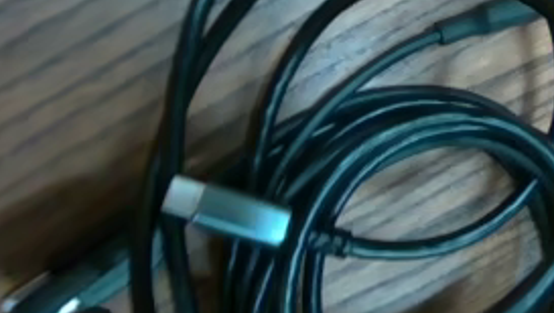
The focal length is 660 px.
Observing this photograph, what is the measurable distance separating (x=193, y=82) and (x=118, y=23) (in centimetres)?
2.3

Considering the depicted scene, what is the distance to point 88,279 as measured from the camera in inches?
6.59

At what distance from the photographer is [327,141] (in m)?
0.17

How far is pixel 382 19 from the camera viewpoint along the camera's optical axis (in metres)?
0.17

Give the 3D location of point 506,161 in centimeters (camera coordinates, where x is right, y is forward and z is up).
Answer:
(6.2, 17.1, -0.2)

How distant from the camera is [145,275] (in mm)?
157

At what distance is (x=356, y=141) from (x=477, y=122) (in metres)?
0.03

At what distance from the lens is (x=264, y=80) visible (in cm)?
17.3

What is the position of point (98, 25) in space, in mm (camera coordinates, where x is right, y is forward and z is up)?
(-41, 168, 32)

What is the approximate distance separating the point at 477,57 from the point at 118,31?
93 mm

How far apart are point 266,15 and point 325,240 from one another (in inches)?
2.31

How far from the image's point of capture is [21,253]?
0.18m

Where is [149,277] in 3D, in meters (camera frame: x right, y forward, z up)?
(-0.027, 0.158, -0.027)

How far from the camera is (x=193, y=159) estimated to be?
175 mm

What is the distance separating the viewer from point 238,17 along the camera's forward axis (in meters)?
0.17

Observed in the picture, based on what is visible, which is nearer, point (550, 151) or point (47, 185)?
point (550, 151)

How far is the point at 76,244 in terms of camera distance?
176 millimetres

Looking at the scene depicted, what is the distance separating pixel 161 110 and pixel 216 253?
3.9cm

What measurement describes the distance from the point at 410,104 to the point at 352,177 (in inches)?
0.98
